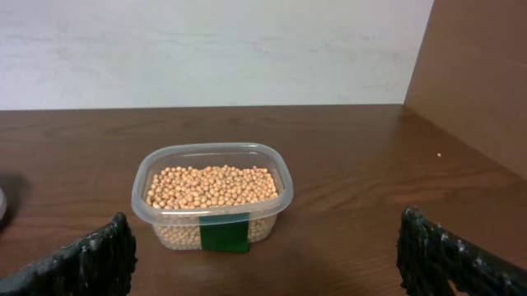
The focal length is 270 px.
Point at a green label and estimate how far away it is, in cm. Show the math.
Location: (224, 235)
Edges: (200, 232), (247, 232)
Apparent span = 247 - 200 = 47 px
Real span: about 4.5 cm
Distance = focal length * real span / apparent span = 270 * 4.5 / 47 = 25.9 cm
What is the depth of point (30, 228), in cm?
29.7
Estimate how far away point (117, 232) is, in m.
0.085
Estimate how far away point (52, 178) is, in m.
0.370
